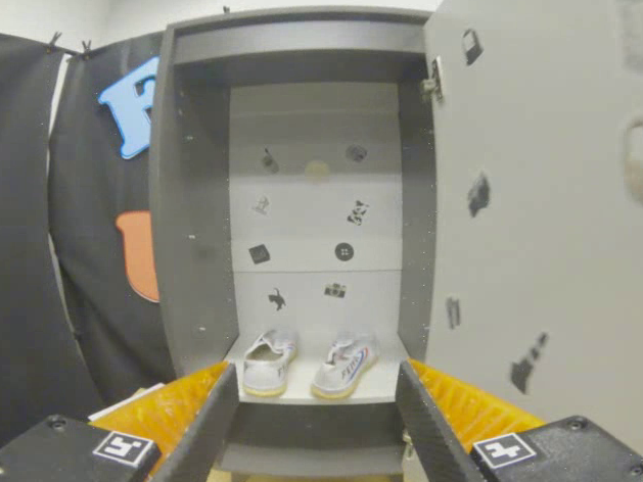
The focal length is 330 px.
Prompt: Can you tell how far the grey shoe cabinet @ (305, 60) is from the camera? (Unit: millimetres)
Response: Estimated at 417 mm.

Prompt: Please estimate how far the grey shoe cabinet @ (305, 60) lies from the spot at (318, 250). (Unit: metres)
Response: Around 0.415 m, point to point.

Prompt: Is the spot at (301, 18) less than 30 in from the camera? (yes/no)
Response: yes

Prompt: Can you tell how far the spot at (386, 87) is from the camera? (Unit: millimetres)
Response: Maybe 635 mm.

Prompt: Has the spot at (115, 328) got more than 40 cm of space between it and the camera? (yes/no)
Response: yes

